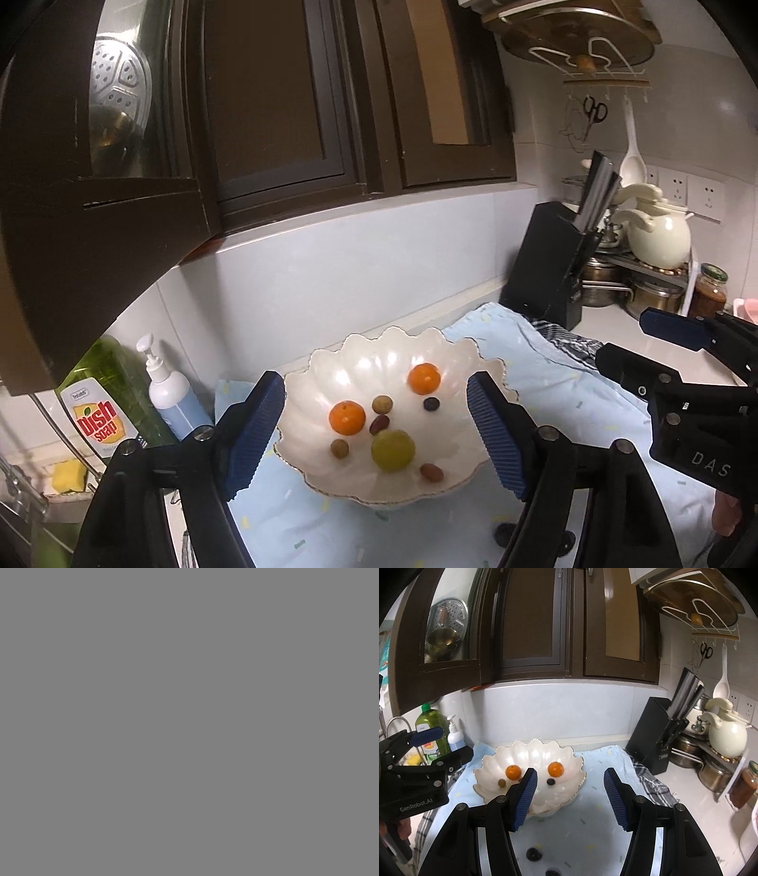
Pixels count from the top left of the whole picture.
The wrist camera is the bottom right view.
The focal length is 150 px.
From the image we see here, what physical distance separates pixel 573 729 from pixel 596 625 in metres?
0.385

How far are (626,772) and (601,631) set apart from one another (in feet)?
1.581

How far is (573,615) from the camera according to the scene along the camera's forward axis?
1.264ft

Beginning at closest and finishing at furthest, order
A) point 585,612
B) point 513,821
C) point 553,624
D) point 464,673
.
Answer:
point 513,821, point 464,673, point 585,612, point 553,624

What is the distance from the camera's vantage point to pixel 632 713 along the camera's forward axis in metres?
0.510

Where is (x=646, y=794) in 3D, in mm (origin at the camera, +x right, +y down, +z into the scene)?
(205, 170, 332)

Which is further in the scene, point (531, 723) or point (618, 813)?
point (531, 723)

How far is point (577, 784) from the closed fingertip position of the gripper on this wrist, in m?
0.203

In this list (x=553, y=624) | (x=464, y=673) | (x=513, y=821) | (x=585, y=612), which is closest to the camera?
(x=513, y=821)

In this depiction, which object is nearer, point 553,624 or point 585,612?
point 585,612

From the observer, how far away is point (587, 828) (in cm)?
25.2

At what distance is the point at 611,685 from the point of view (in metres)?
0.450

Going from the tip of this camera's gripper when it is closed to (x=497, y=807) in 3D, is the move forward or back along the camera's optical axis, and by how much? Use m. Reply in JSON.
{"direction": "back", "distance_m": 0.064}

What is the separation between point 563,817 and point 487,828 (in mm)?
272

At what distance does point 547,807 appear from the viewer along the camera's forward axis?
291 millimetres

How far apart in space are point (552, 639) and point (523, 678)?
197 millimetres

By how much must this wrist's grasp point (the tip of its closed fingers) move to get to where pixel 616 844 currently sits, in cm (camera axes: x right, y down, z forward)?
(8.8, 18.3, 8.2)

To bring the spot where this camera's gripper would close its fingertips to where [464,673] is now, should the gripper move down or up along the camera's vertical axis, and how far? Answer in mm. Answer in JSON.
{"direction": "up", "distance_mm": 180}

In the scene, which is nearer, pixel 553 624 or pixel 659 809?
pixel 659 809

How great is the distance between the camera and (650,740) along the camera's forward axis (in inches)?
15.31

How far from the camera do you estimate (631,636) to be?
1.502 feet

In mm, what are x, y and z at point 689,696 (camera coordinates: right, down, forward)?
(290, -85, 261)

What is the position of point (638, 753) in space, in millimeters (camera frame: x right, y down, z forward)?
(230, 74, 451)

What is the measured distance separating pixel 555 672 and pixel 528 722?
222mm

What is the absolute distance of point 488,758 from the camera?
1.202ft

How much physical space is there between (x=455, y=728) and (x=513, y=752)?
0.210 metres

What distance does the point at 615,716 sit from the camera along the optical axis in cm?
50.2
